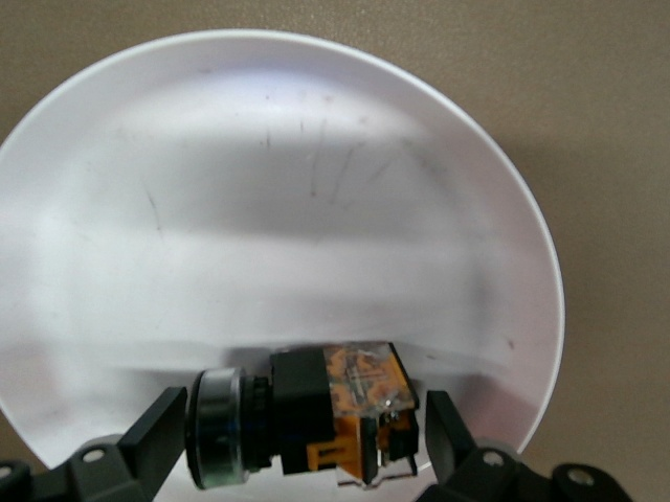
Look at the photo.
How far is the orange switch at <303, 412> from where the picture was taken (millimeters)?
That's 119 mm.
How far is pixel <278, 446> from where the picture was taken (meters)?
Its depth is about 0.118 m.
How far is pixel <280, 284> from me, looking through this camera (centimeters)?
13.8 cm from the camera.
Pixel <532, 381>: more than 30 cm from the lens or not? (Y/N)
N.
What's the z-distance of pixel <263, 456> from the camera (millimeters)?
Depth: 119 mm.
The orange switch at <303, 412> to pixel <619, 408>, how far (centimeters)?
Around 12.1 cm, point to point.
